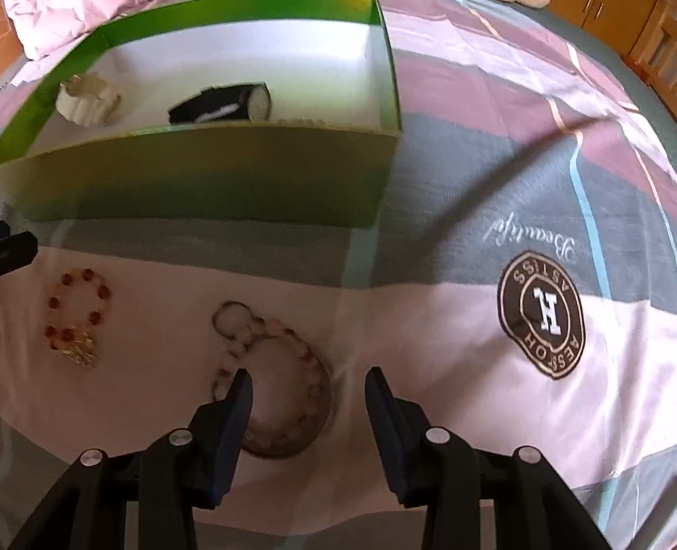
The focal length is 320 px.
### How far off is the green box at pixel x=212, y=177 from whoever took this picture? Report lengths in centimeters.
13.8 centimetres

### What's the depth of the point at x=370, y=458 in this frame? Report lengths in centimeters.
13.2 centimetres

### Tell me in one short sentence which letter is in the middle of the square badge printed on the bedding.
The badge is round rather than square, and the letter in its middle is H.

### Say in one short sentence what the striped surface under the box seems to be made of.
It seems to be made of soft woven fabric, like bedding.

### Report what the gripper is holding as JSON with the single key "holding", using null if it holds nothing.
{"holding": null}

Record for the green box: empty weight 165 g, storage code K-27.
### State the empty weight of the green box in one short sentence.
The green box weighs 165 g when empty.

